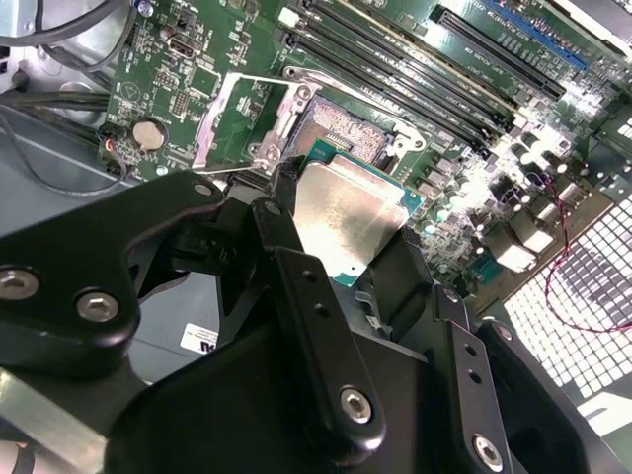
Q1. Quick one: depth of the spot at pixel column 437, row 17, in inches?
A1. That's 8 in.

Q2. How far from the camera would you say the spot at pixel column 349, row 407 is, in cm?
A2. It's 6 cm away.

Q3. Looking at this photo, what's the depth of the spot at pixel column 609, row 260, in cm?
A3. The camera is 23 cm from the spot at pixel column 609, row 260.

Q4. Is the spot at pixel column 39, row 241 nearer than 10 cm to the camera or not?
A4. Yep

